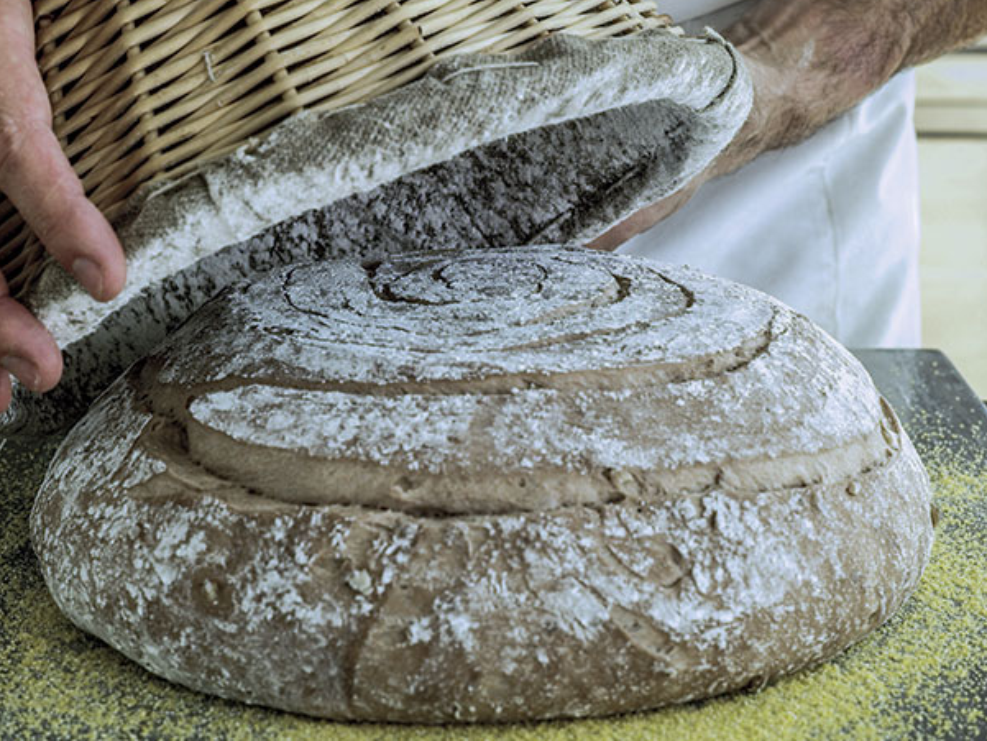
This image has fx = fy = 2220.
Actual length of the round loaf of bread, please. Reply in plain English.
I'd put the round loaf of bread at 11.9 inches.
